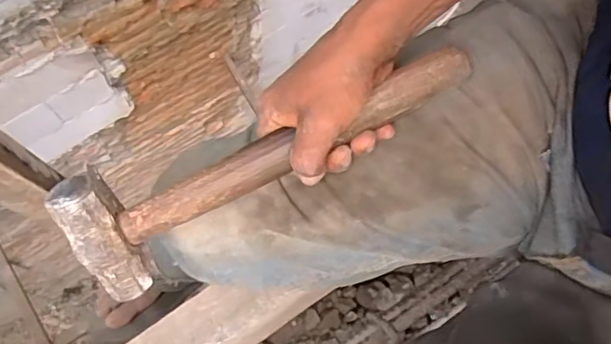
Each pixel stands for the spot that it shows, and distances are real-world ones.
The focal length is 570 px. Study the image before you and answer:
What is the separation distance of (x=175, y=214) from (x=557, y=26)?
0.317 m

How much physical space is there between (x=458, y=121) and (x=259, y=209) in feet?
0.534

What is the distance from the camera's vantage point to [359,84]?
0.382 meters

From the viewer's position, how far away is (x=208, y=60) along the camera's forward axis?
2157 millimetres

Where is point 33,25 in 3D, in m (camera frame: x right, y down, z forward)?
(-0.657, -0.355, 1.307)

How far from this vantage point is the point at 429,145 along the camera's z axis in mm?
431

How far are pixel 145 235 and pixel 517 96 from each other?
289 millimetres

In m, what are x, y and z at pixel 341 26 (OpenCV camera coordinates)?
(0.024, -0.099, 0.387)

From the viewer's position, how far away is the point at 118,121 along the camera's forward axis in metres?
2.117

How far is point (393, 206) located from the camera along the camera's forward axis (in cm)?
43.9

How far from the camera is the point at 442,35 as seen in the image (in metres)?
0.469

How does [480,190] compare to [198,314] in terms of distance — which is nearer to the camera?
[480,190]

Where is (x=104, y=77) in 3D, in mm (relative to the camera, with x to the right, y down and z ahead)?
(-647, -304, 1762)

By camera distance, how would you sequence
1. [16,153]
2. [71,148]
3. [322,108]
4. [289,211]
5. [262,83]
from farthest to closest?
[262,83] > [71,148] > [16,153] > [289,211] > [322,108]

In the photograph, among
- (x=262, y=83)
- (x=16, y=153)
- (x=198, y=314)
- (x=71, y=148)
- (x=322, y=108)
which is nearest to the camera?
(x=322, y=108)

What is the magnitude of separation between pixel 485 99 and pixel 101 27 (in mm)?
1346

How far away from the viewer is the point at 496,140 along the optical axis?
431mm

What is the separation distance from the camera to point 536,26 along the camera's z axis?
1.468ft

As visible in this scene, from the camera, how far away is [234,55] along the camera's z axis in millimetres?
2233

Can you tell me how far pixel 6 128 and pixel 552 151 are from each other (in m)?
1.639

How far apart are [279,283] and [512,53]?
257mm

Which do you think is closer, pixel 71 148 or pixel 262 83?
pixel 71 148
